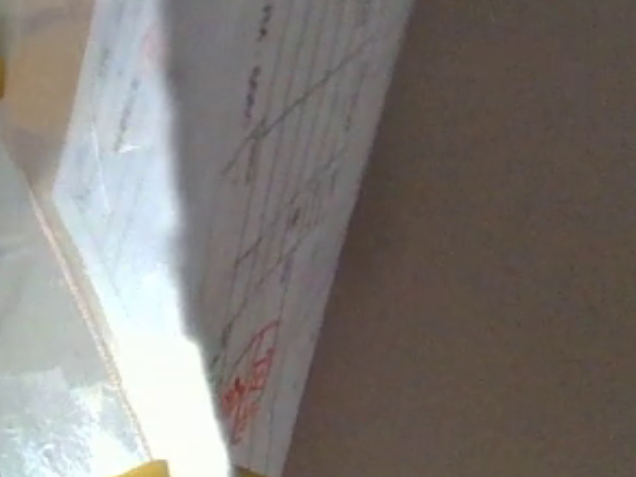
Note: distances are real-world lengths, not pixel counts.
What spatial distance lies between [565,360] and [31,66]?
207mm

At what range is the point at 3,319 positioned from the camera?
30.5 centimetres

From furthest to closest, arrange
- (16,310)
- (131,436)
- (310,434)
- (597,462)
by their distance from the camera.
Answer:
(16,310), (131,436), (310,434), (597,462)

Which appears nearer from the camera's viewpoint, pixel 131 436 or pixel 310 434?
pixel 310 434

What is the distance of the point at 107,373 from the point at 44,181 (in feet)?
0.227

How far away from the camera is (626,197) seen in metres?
0.106

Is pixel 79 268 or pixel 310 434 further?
pixel 79 268

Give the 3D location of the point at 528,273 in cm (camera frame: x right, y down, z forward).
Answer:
(2.7, 0.4, 11.7)

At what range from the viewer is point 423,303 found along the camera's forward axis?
0.436 feet

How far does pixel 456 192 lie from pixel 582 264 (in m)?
0.022

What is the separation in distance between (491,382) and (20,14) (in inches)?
8.41

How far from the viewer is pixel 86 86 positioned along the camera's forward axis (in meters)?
0.232

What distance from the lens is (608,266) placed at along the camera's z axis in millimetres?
108

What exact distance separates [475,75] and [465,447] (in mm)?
53

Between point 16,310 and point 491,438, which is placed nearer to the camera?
point 491,438

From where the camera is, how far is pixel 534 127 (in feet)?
0.377

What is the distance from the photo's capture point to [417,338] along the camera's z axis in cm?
13.5

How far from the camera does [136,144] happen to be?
0.211m

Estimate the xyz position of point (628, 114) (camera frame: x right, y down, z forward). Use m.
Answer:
(0.035, -0.014, 0.104)

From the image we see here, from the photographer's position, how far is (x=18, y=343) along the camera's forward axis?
0.960 feet

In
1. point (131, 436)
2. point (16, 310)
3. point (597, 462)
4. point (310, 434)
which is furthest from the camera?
point (16, 310)

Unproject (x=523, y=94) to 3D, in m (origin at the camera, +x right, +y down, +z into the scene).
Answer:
(0.026, -0.019, 0.115)

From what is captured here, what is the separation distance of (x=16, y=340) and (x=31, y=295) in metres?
0.026
